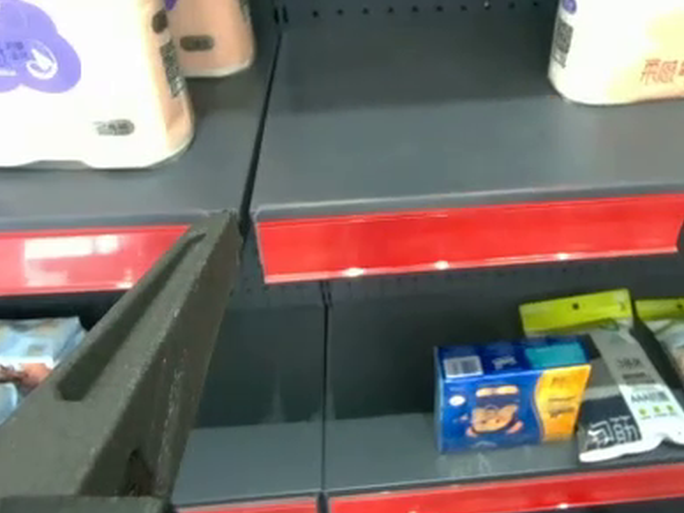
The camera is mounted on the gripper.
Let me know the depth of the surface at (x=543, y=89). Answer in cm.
Estimated at 46.3 cm.

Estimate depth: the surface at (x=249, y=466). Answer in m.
Around 0.732 m.

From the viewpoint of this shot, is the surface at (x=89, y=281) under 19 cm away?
no

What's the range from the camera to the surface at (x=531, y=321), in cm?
It's 78.2 cm away.

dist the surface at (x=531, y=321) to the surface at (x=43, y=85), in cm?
That's roughly 63.3 cm.

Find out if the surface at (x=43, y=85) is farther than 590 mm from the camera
no

